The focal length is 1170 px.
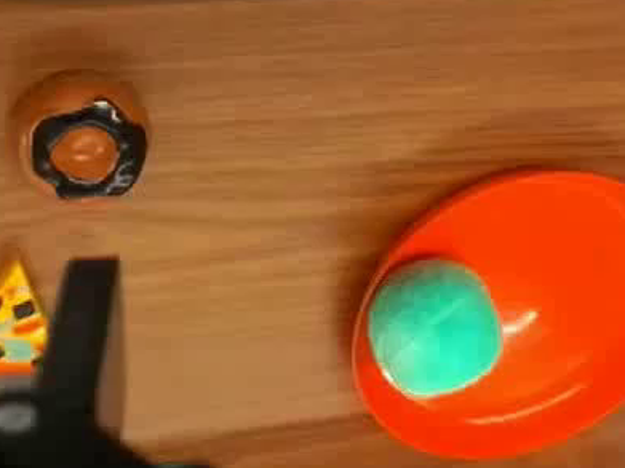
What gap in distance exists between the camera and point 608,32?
0.57 metres

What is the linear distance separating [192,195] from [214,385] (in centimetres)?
12.1

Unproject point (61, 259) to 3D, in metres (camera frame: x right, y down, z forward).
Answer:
(-0.121, 0.012, 0.559)

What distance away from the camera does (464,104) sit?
1.870 feet

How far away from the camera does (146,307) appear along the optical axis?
588mm

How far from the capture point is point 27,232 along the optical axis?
54.5cm

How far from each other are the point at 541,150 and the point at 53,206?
24.4 cm

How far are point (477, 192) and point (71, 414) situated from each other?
48.4 cm

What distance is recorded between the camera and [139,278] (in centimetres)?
57.7

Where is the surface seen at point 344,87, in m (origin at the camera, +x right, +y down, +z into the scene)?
(0.014, -0.069, 0.549)

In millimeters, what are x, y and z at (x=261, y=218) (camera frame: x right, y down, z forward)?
(-26, -8, 575)

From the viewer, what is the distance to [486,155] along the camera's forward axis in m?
0.59

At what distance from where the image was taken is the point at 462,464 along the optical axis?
0.71m

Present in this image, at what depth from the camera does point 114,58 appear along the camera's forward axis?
51.1 centimetres

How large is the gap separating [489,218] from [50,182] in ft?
0.76

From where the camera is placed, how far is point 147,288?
0.58m
